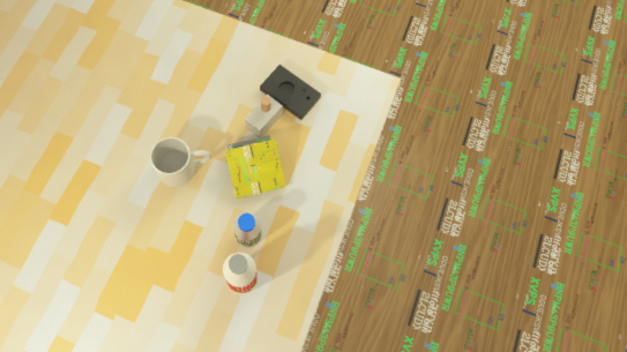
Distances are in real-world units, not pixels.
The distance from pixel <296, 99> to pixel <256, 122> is 4.0 inches.
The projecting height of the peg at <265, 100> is 1.3 inches.
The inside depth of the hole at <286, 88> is 0.3 inches.
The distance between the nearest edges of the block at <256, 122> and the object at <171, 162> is 3.8 inches.
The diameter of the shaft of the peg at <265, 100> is 0.8 inches.
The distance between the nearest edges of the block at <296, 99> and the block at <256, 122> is 0.5 inches.
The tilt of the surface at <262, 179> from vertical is 62°.
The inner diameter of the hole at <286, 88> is 1.3 inches.
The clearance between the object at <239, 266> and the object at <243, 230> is 1.2 inches.
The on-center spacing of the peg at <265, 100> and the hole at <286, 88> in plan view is 2.7 inches.
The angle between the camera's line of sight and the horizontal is 71°.
